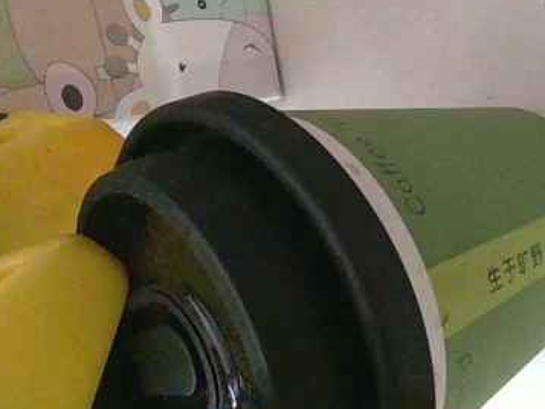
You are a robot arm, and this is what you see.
the spot at (x=151, y=3) distance from lens - 23.6 cm
depth of the spot at (x=231, y=318) - 8.2 cm
distance camera to the spot at (x=267, y=347) - 7.9 cm
the spot at (x=118, y=28) distance from the spot at (x=151, y=3) - 1.8 cm
